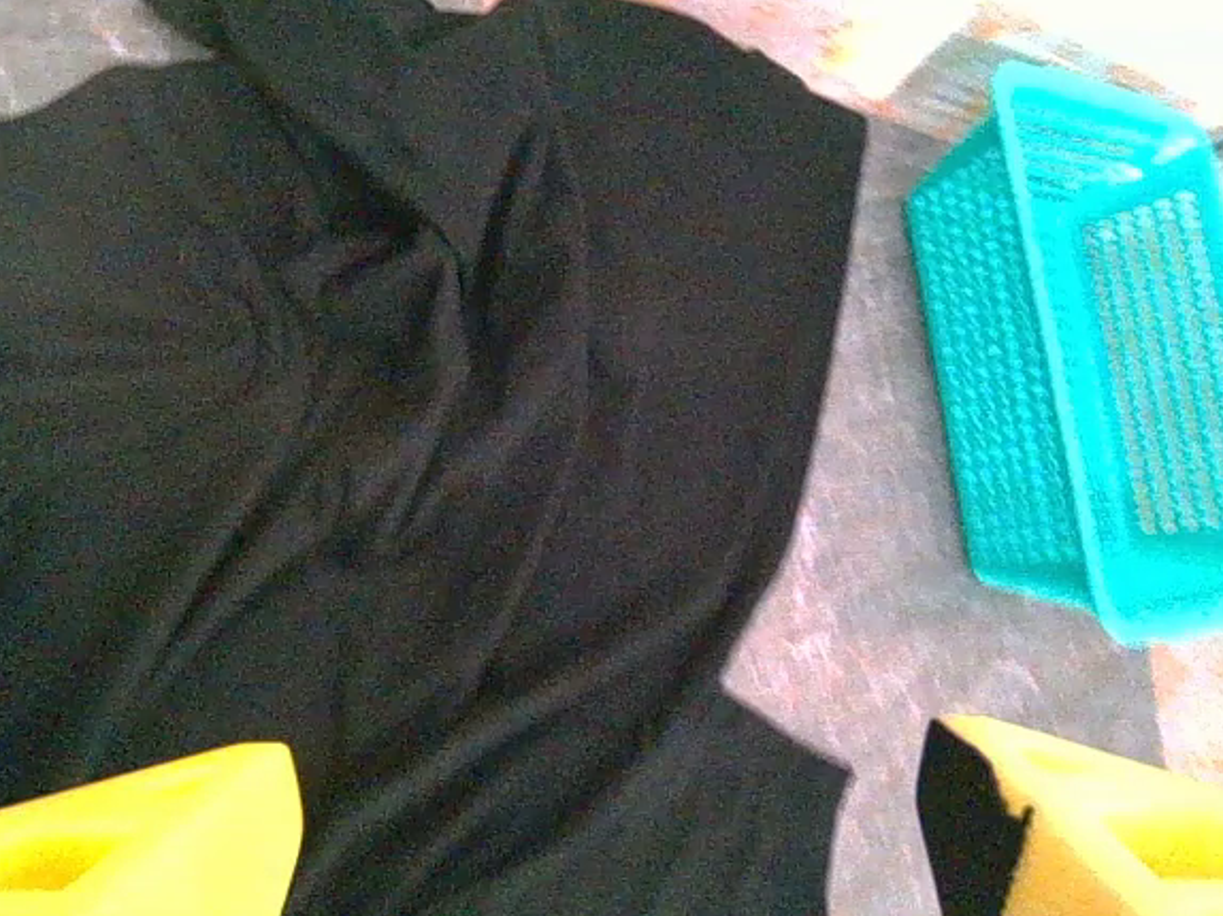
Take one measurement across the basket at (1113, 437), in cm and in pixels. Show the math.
True size ≈ 35.0 cm
Edge pixels: (1046, 69), (1150, 637)
Apparent size = sqrt((1150 - 1046)^2 + (637 - 69)^2) = 577 px
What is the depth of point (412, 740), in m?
0.358
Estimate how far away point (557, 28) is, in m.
0.467
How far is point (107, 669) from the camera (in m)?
0.311
